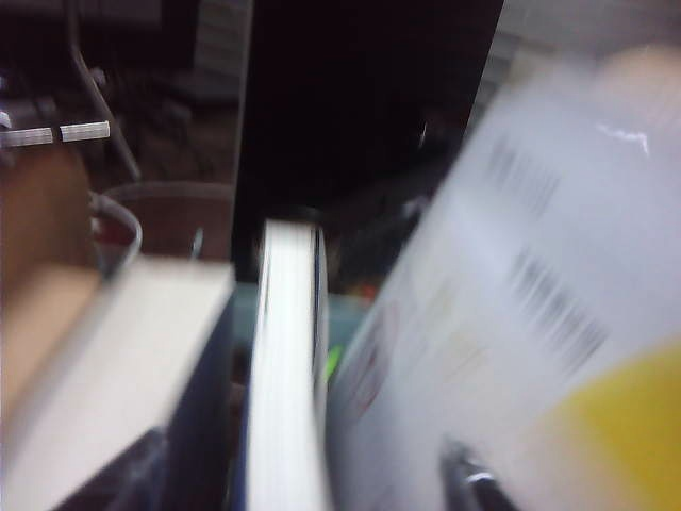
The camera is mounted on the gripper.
Between the point at (298, 59) and the point at (551, 200), the one more in the foreground is the point at (551, 200).
Checking the point at (602, 334) against the point at (165, 60), the farther from the camera turns out to be the point at (165, 60).
The real-world distance between the point at (551, 200) and the point at (602, 334) is approximately 0.05 metres.
From the lens, the point at (303, 86) is about 0.43 metres away.
distance from the point at (213, 182) to the point at (303, 86) is roughly 0.53 metres
The distance from the camera to the point at (651, 348) is 0.11 metres.
